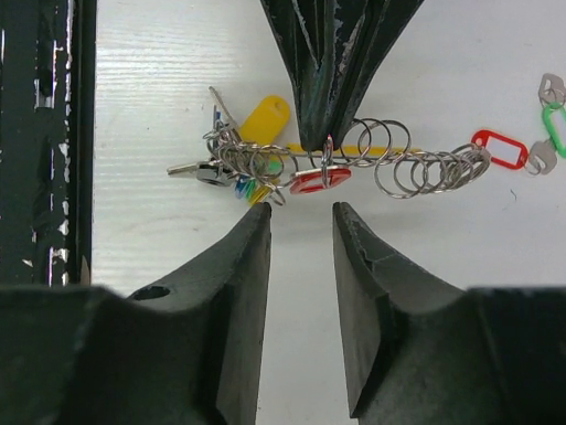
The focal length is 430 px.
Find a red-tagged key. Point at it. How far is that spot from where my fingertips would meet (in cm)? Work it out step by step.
Where the fingertips would meet: pixel (302, 210), depth ≈ 14.9 cm
Red-tagged key: pixel (510, 153), depth ≈ 33.2 cm
Forward = object depth - fingertip depth = 33.2 - 14.9 = 18.3 cm
Right of the fingertips ≈ 15.9 cm
Down from the fingertips ≈ -2.3 cm
Total distance = √(forward² + right² + down²) = √(18.3² + 15.9² + (-2.3)²) = 24.4 cm
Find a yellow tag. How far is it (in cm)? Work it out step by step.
Location: (262, 127)
Edge pixels: (253, 112), (280, 131)
Apparent span = √((280 - 253)² + (131 - 112)²) = 33 px
Physical span ≈ 2.2 cm
Depth = focal length · physical span / apparent span = 430 · 2.2 / 33 = 28.7 cm
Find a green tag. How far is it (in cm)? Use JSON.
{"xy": [556, 120], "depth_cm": 34.1}
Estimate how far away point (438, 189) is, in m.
0.191
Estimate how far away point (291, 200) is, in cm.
29.7
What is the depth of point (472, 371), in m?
0.037
